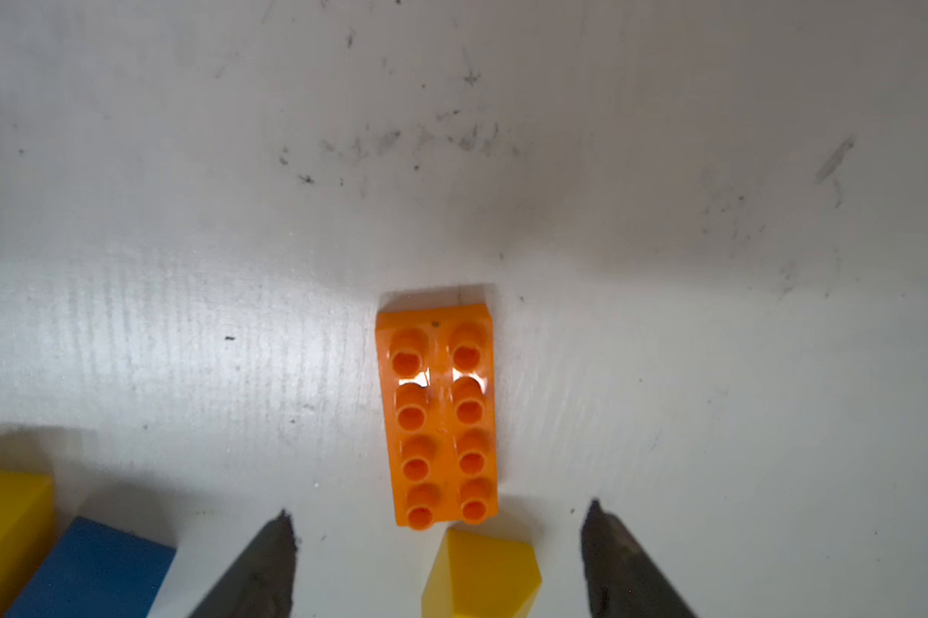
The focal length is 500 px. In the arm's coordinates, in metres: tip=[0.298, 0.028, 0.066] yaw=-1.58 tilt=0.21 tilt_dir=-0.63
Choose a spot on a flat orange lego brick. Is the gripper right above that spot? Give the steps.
Flat orange lego brick: pixel (436, 415)
Spot straight below the gripper: (412, 413)
Gap right in the picture: about 0.008 m
Gap up in the picture: about -0.003 m
Picture right, in the arm's axes = (cos(yaw), sin(yaw)) = (cos(-1.58), sin(-1.58)) = (-0.009, -1.000)
Picture up, in the arm's axes = (-sin(yaw), cos(yaw)) = (1.000, -0.009)
Move = gap right * picture right + gap up * picture up = 0.008 * (-0.009, -1.000) + (-0.003) * (1.000, -0.009) = (-0.003, -0.008) m
New position = tip + move = (0.298, 0.028) + (-0.003, -0.008) = (0.295, 0.020) m
Distance to move = sqrt((-0.003)^2 + (-0.008)^2) = 0.009 m
Lined up (within 0.02 m)? 0.009 < 0.02, so yes
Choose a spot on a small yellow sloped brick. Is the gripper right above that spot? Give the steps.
Small yellow sloped brick: pixel (481, 602)
Spot straight below the gripper: (412, 413)
Gap right in the picture: about 0.021 m
Gap up in the picture: about -0.059 m
Picture right, in the arm's axes = (cos(yaw), sin(yaw)) = (cos(-1.58), sin(-1.58)) = (-0.009, -1.000)
Picture up, in the arm's axes = (-sin(yaw), cos(yaw)) = (1.000, -0.009)
Move = gap right * picture right + gap up * picture up = 0.021 * (-0.009, -1.000) + (-0.059) * (1.000, -0.009) = (-0.059, -0.020) m
New position = tip + move = (0.298, 0.028) + (-0.059, -0.020) = (0.239, 0.008) m
Distance to move = sqrt((-0.059)^2 + (-0.020)^2) = 0.062 m
Lined up (within 0.02 m)? 0.062 >= 0.02, so no
